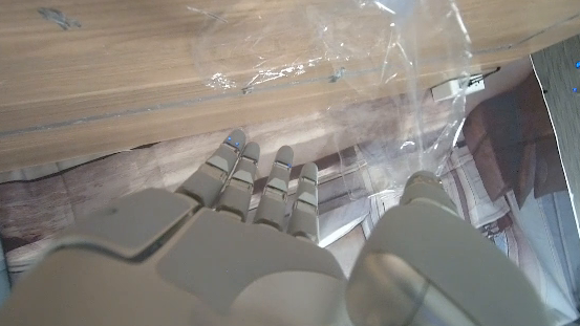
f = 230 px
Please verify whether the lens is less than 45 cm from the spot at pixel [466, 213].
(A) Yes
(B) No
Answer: (B) No
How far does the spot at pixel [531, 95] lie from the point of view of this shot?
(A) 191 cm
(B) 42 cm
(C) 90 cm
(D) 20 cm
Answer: (C) 90 cm
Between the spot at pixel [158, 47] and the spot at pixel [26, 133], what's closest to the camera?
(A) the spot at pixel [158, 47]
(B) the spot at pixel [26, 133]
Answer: (A) the spot at pixel [158, 47]
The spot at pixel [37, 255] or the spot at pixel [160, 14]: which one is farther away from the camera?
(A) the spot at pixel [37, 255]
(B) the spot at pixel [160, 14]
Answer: (A) the spot at pixel [37, 255]
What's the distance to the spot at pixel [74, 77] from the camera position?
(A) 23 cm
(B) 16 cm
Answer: (A) 23 cm
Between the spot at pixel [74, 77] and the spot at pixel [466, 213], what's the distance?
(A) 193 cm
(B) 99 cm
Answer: (B) 99 cm
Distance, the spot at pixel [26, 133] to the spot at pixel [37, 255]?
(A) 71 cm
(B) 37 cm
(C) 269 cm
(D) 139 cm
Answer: (B) 37 cm
